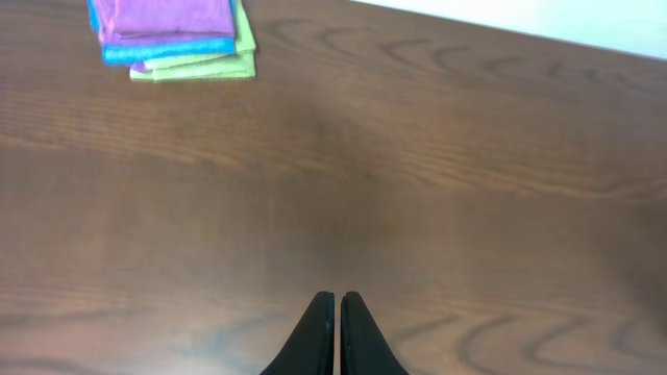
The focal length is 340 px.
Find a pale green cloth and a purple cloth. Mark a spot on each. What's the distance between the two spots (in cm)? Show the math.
Pale green cloth: pixel (193, 67), depth ≈ 45.9 cm
Purple cloth: pixel (140, 21), depth ≈ 39.9 cm
Difference across the image ≈ 5.2 cm
Depth difference = 45.9 − 39.9 = 6.0 cm
Total distance = √(difference across the image² + depth difference²) = √(5.2² + 6.0²) = 7.9 cm
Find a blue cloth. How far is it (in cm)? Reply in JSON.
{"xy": [119, 55], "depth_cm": 41.2}
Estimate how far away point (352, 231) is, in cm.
44.4
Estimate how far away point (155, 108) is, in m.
0.46
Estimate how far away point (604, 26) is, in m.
0.68
